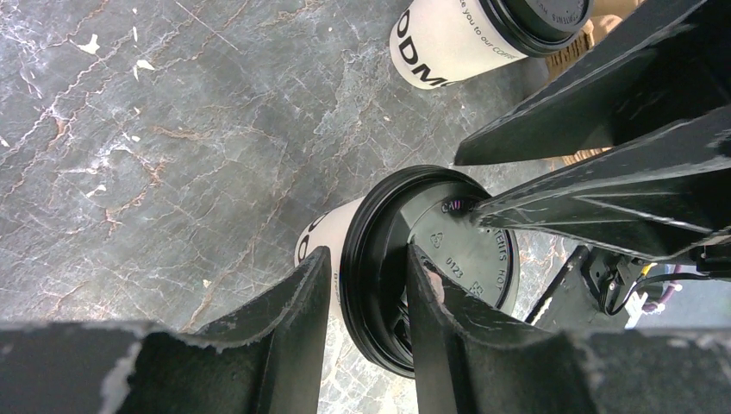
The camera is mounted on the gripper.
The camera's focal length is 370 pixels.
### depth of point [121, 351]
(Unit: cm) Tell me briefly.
The depth of point [121, 351] is 3.2 centimeters.

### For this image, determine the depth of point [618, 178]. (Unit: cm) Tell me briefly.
Point [618, 178] is at a depth of 11.4 centimeters.

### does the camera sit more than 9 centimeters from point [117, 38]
yes

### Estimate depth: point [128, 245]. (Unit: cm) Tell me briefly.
In camera coordinates, point [128, 245] has a depth of 19.9 centimeters.

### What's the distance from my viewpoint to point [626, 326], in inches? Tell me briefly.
In this image, the depth of point [626, 326] is roughly 16.6 inches.

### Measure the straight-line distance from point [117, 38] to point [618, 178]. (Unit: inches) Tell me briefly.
A string stretched from point [117, 38] to point [618, 178] would measure 9.7 inches.

